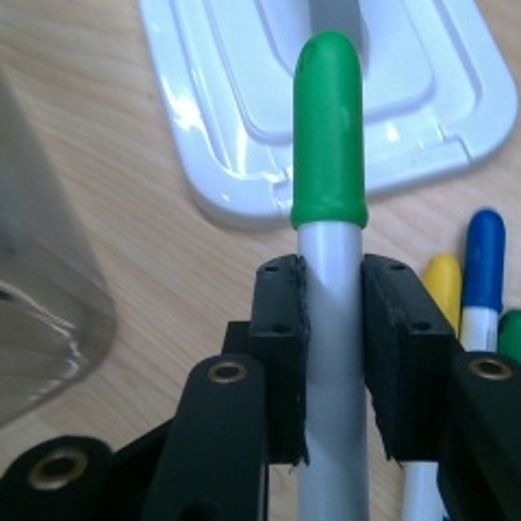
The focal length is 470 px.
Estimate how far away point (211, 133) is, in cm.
22.9
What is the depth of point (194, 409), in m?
0.062
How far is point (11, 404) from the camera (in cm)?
20.2
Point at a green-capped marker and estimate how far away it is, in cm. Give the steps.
Pixel: (328, 200)
Edge pixels: (294, 129), (361, 129)
Span in pixels = 361 - 294 = 67 px
True span ≈ 1.6 cm
Distance = focal length * true span / span in pixels = 470 * 1.6 / 67 = 11.2 cm
